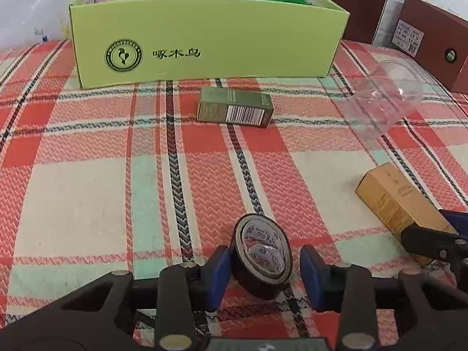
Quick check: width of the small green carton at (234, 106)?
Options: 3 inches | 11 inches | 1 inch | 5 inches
1 inch
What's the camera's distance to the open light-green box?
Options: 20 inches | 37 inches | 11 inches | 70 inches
11 inches
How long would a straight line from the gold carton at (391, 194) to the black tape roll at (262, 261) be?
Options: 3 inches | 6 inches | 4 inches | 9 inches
4 inches
